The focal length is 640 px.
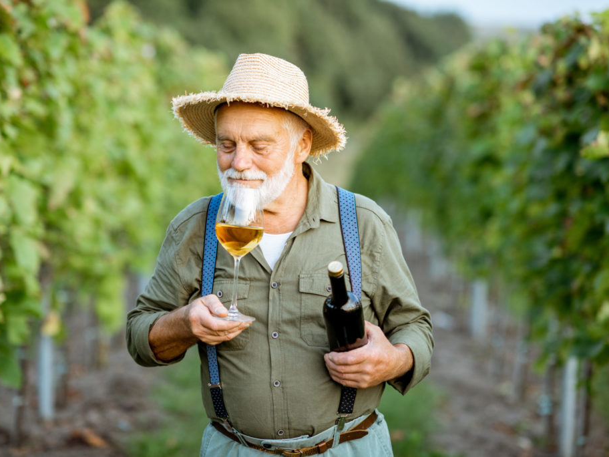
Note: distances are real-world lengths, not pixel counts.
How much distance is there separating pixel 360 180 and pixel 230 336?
92.9ft

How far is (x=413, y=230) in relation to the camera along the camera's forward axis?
18.6 metres

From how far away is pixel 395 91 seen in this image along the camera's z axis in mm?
20593

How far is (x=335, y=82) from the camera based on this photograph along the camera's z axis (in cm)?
6373

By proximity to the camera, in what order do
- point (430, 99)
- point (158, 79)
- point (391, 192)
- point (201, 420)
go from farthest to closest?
point (391, 192), point (430, 99), point (158, 79), point (201, 420)

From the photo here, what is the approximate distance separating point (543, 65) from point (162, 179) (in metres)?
5.25

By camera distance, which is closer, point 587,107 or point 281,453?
point 281,453

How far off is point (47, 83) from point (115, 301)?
2510 mm

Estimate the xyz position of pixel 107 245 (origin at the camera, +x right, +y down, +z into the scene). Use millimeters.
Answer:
(-1714, 148, 5545)

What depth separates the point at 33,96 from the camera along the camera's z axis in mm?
3998

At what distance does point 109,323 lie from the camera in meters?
6.12

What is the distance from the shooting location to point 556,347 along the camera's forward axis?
4.32 meters

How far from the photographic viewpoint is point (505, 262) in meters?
6.29

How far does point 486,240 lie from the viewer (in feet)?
23.9

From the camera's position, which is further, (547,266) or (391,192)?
(391,192)

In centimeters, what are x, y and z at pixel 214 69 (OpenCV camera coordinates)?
(-201, -355, 1434)

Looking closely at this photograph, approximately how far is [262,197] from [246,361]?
558mm

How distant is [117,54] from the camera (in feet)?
20.4

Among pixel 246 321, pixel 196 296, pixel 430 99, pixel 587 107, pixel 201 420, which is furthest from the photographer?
pixel 430 99

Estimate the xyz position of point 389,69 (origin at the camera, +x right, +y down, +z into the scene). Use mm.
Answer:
(9877, -18414, 74773)

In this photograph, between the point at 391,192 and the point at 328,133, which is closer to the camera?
the point at 328,133

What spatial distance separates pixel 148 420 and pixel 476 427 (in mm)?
2902

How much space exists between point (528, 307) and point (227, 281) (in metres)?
3.78
